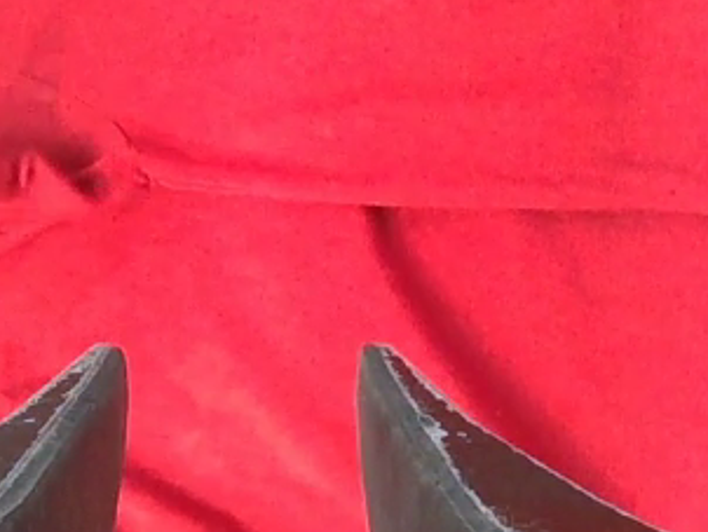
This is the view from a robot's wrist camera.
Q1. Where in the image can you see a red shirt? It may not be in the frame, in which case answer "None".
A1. <615, 59>

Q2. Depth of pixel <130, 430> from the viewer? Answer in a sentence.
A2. In camera coordinates, pixel <130, 430> has a depth of 36.9 cm.

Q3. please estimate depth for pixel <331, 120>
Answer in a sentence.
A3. From where the picture was taken, pixel <331, 120> is about 31.7 cm away.

